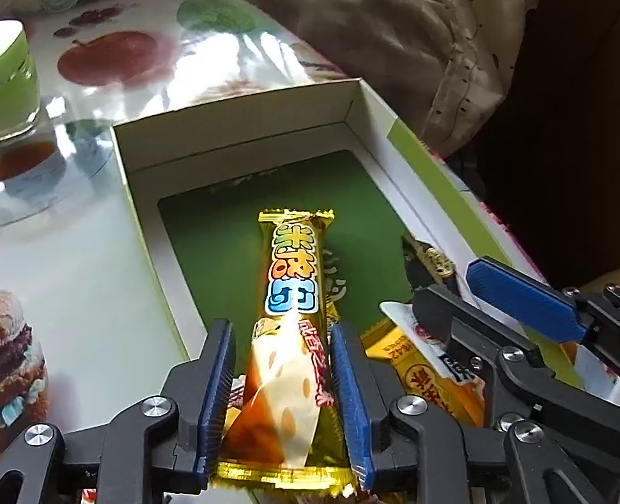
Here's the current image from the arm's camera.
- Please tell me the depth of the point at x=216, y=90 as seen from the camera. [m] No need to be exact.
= 0.25
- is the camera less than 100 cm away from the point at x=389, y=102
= yes
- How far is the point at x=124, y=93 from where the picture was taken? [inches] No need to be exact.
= 9
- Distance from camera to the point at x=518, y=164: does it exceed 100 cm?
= no
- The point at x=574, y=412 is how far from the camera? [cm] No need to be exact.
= 8
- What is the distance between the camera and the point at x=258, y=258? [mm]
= 183
